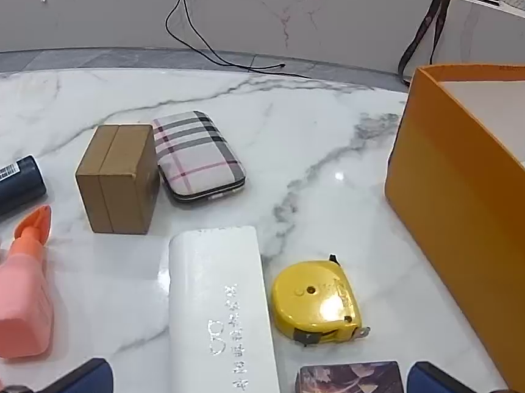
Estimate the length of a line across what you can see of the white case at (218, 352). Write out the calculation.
Physical size ≈ 5.6 cm
Endpoints: (170, 356), (273, 348)
Apparent size = sqrt((273 - 170)^2 + (356 - 348)^2) = 103 px
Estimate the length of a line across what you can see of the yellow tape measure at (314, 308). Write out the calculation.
Physical size ≈ 5.4 cm
Endpoints: (299, 262), (326, 343)
Apparent size = sqrt((326 - 299)^2 + (343 - 262)^2) = 85 px
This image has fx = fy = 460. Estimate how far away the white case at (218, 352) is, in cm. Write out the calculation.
Distance from the camera = focal length * physical size / apparent size = 460 * 5.6 / 103 = 25.0 cm
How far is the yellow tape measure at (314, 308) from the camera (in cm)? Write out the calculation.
Distance from the camera = focal length * physical size / apparent size = 460 * 5.4 / 85 = 29.2 cm
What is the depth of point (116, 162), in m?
0.289
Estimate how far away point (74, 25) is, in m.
1.319
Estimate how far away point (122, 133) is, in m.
0.310
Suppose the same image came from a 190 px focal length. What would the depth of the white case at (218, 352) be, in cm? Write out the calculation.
Distance from the camera = focal length * physical size / apparent size = 190 * 5.6 / 103 = 10.3 cm
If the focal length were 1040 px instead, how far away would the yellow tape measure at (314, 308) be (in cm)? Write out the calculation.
Distance from the camera = focal length * physical size / apparent size = 1040 * 5.4 / 85 = 66.1 cm
